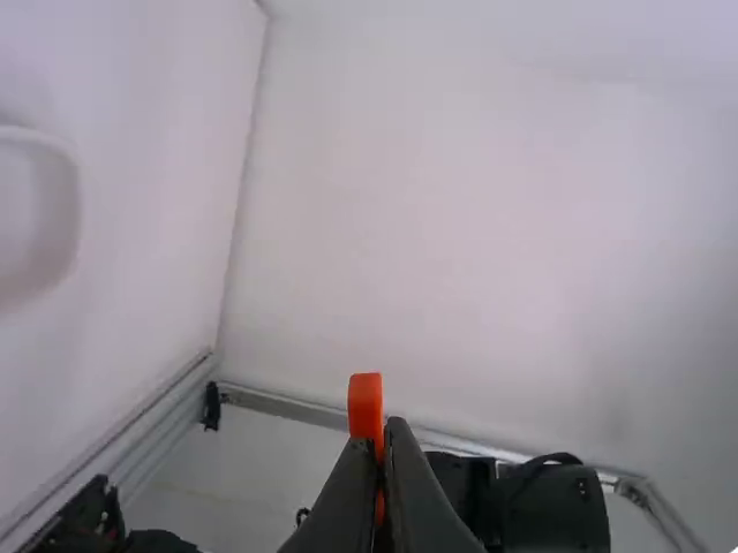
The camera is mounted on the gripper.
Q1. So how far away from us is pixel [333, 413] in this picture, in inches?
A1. 38.5

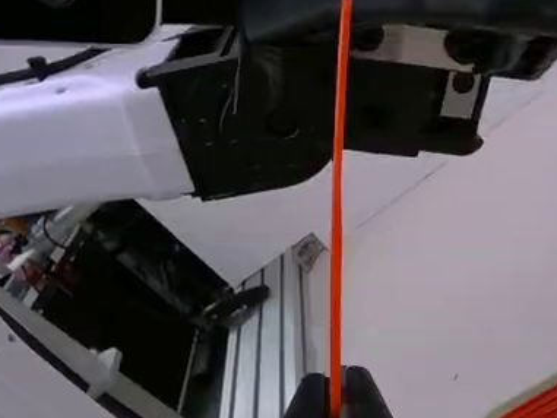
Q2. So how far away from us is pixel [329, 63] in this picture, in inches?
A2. 5.1

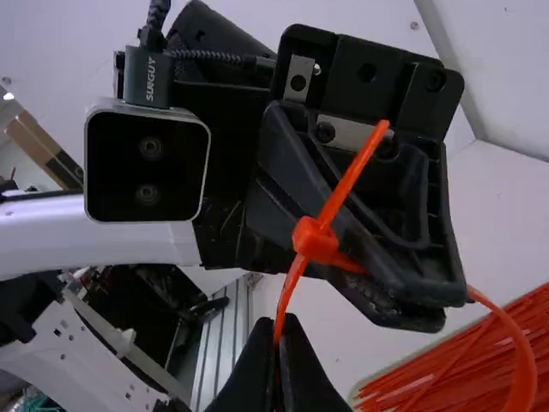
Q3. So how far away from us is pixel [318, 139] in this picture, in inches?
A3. 4.6

